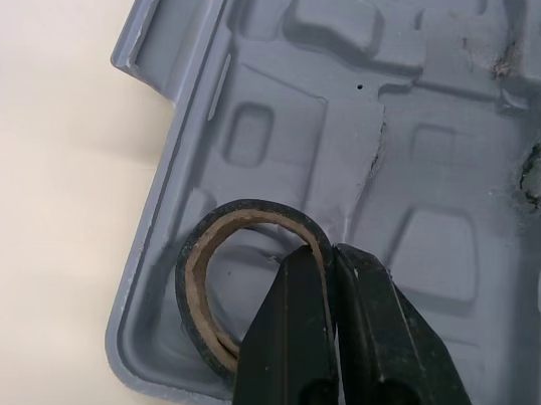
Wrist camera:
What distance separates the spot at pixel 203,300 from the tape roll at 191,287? Around 0.5 centimeters.
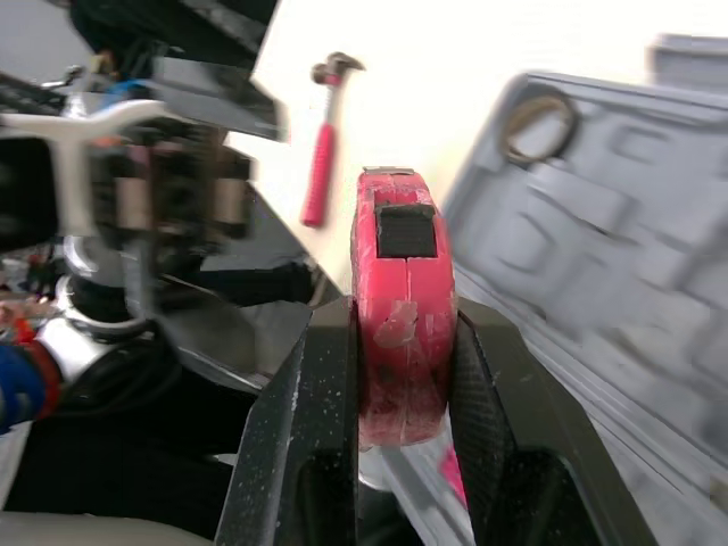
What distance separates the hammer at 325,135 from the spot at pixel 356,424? Around 40.4 centimeters.
